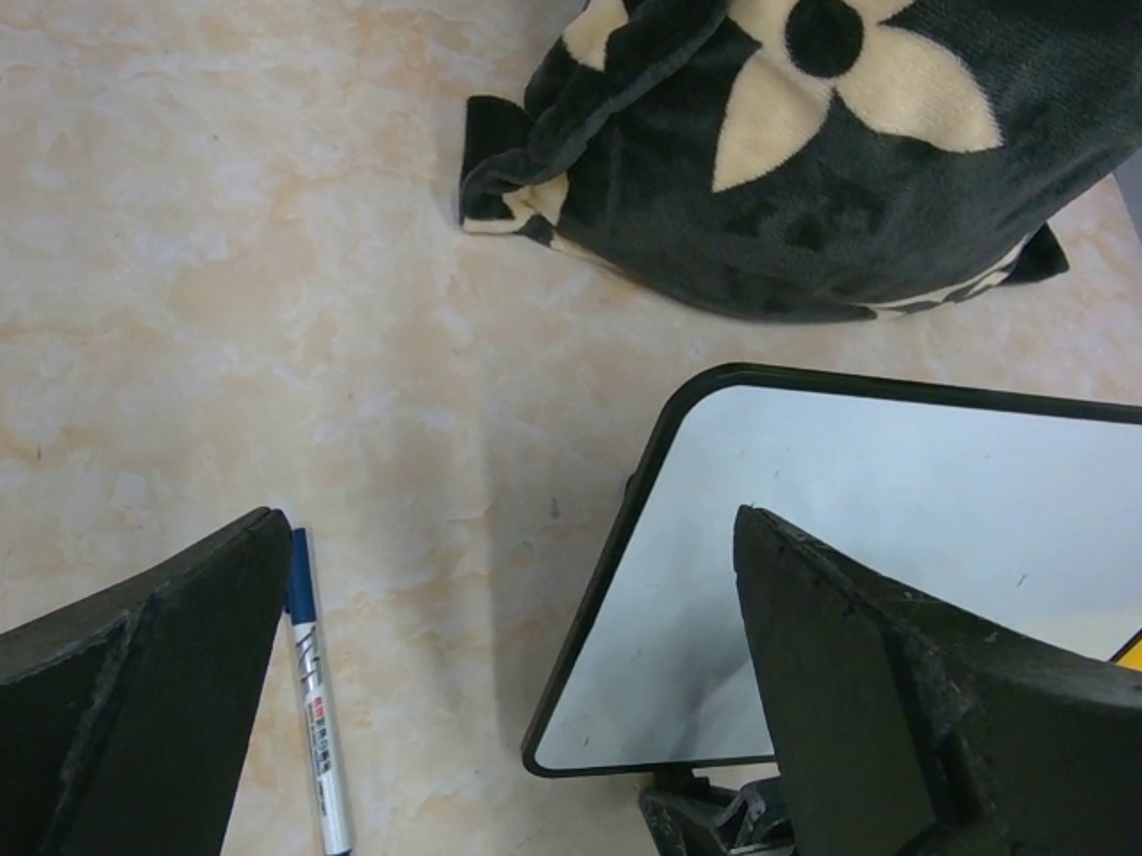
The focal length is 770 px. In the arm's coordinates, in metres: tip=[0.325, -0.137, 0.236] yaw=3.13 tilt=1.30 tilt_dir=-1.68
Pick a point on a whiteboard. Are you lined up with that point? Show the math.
Whiteboard: pixel (1034, 512)
Where the gripper would land, going straight down: (346, 661)
Offset right in the image ≈ 0.233 m
Offset up in the image ≈ 0.045 m
Image right, in the arm's axes = (cos(yaw), sin(yaw)) = (cos(3.13), sin(3.13)) = (-1.000, 0.012)
Image up, in the arm's axes = (-sin(yaw), cos(yaw)) = (-0.012, -1.000)
Move = offset right * image right + offset up * image up = 0.233 * (-1.000, 0.012) + 0.045 * (-0.012, -1.000) = (-0.234, -0.042) m
Goal = tip + move = (0.325, -0.137) + (-0.234, -0.042) = (0.091, -0.179) m
Length of the move = sqrt((-0.234)^2 + (-0.042)^2) = 0.238 m
Lined up (within 0.02 m)? 0.238 >= 0.02, so no
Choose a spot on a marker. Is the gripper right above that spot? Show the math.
Marker: pixel (331, 762)
Where the gripper would land, going straight down: (346, 661)
Offset right in the image ≈ -0.004 m
Offset up in the image ≈ -0.042 m
Image right, in the arm's axes = (cos(yaw), sin(yaw)) = (cos(3.13), sin(3.13)) = (-1.000, 0.012)
Image up, in the arm's axes = (-sin(yaw), cos(yaw)) = (-0.012, -1.000)
Move = offset right * image right + offset up * image up = -0.004 * (-1.000, 0.012) + (-0.042) * (-0.012, -1.000) = (0.005, 0.042) m
Goal = tip + move = (0.325, -0.137) + (0.005, 0.042) = (0.330, -0.095) m
Length of the move = sqrt(0.005^2 + 0.042^2) = 0.042 m
Lined up (within 0.02 m)? 0.042 >= 0.02, so no
